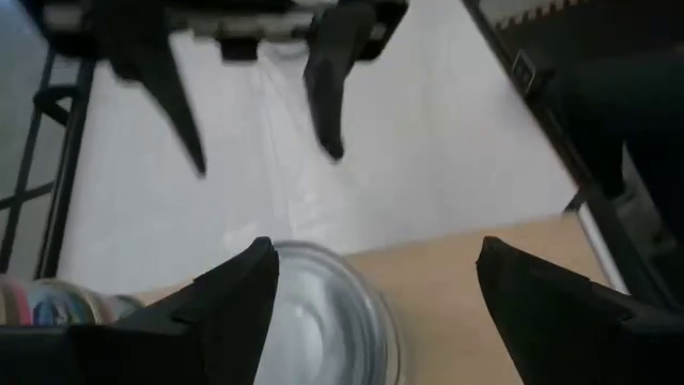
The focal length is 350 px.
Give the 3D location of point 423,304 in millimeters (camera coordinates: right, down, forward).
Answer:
(58, 80, 255)

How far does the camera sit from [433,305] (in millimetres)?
254

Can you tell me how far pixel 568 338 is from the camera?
0.224ft

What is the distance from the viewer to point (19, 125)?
2.040m

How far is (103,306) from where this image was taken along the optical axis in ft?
0.573

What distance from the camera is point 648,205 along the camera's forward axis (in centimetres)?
38.5

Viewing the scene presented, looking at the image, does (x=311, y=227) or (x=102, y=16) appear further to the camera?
(x=311, y=227)

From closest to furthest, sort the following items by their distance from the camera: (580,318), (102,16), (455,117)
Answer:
(580,318) → (102,16) → (455,117)

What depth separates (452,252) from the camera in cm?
26.6

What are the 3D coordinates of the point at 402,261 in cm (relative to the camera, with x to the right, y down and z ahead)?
(4.5, 5.2, 27.3)

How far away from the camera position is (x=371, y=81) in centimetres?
54.5

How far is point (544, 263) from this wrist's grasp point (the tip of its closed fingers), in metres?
0.046

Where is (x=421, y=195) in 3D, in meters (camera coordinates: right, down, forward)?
(0.098, -0.001, 0.448)

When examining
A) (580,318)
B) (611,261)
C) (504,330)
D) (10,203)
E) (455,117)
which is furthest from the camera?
(10,203)

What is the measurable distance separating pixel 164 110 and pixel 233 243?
0.341m

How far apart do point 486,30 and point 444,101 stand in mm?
147

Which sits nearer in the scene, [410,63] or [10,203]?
[410,63]

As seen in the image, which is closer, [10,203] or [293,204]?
[293,204]

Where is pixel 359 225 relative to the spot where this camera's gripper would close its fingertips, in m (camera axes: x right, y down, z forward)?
(0.008, 0.019, 0.341)

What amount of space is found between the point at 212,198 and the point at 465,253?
39.1 centimetres

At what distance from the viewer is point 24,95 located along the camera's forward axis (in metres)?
2.154

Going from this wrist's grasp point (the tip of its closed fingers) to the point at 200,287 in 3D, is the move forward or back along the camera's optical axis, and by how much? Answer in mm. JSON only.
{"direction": "back", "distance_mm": 38}

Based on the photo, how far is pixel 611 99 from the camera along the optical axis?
1.455 ft

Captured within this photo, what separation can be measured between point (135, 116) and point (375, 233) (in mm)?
509

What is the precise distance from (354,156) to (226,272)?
42.3 cm

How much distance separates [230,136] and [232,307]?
534 mm

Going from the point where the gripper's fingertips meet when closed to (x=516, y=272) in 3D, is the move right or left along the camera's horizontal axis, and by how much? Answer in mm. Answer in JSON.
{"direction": "right", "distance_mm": 32}
